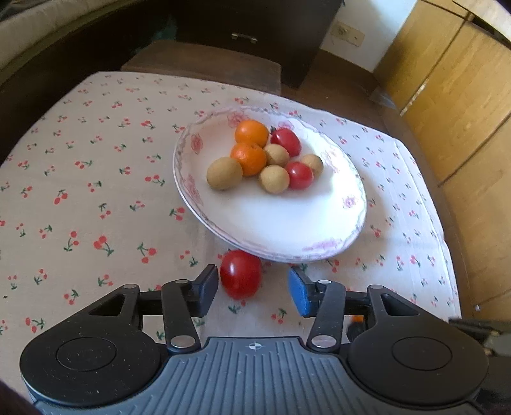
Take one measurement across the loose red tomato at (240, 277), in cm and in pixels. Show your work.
Real size ≈ 3.3 cm
Endpoints: (240, 250), (240, 299)
Size in pixels = 299 - 250 = 49 px
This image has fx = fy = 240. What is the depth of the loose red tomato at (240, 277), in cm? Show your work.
Depth = focal length × real size / size in pixels = 240 × 3.3 / 49 = 16.2 cm
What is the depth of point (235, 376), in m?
0.048
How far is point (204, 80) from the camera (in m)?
0.315
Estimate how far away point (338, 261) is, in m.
0.209
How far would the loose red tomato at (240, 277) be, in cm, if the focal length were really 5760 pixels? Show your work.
Depth = focal length × real size / size in pixels = 5760 × 3.3 / 49 = 387.9 cm
